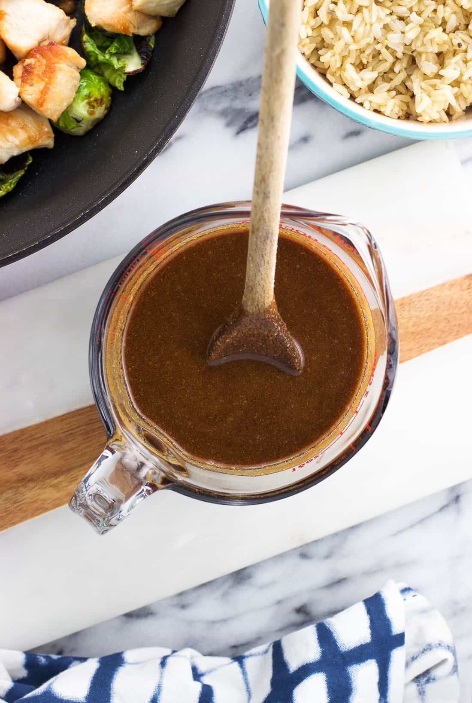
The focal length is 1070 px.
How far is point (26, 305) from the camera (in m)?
0.413
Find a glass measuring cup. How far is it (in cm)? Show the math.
Position in the image: (168, 460)
Opposite edges: (72, 508), (376, 249)
Size in the image = sqrt((376 - 72)**2 + (508 - 249)**2) = 399 px
Physical size ~ 14.1 cm
Distance = focal length * physical size / size in the image = 1070 * 14.1 / 399 = 37.8 cm
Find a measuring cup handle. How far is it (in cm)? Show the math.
Position in the image: (114, 486)
Opposite edges: (84, 518), (142, 457)
Size in the image = sqrt((142 - 84)**2 + (518 - 457)**2) = 84 px
Physical size ~ 2.8 cm
Distance = focal length * physical size / size in the image = 1070 * 2.8 / 84 = 35.7 cm
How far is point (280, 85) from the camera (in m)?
0.261
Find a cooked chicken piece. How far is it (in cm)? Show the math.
Position in the image: (49, 78)
Opposite edges: (39, 114), (59, 44)
Size in the image = sqrt((59 - 39)**2 + (114 - 44)**2) = 73 px
Physical size ~ 2.5 cm
Distance = focal length * physical size / size in the image = 1070 * 2.5 / 73 = 36.6 cm
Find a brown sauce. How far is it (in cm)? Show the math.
Position in the image: (241, 386)
Opposite edges: (123, 353), (364, 353)
Size in the image = 364 - 123 = 241 px
Physical size ~ 8.4 cm
Distance = focal length * physical size / size in the image = 1070 * 8.4 / 241 = 37.3 cm
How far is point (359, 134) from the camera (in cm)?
42.2
